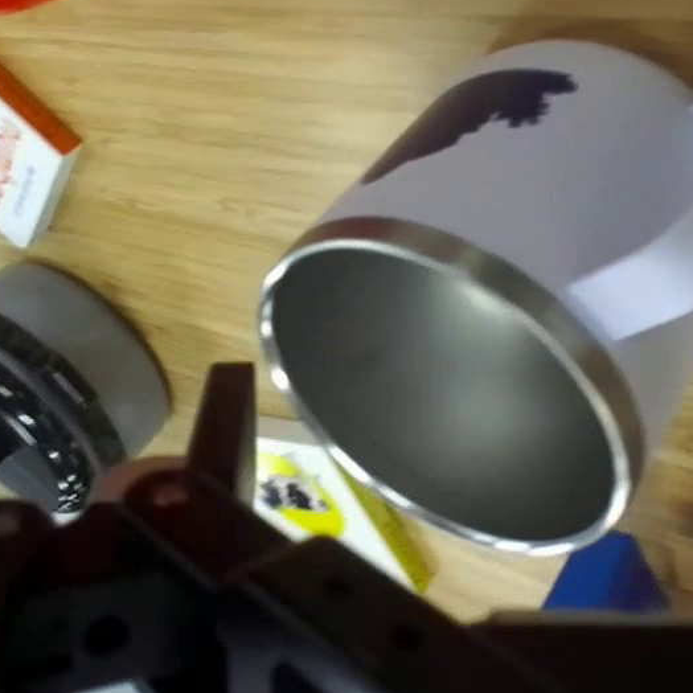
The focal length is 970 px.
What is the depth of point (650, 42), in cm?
23.8
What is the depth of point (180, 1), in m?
0.321
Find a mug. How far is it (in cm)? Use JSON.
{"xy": [493, 300], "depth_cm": 18.1}
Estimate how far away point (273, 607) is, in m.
0.089
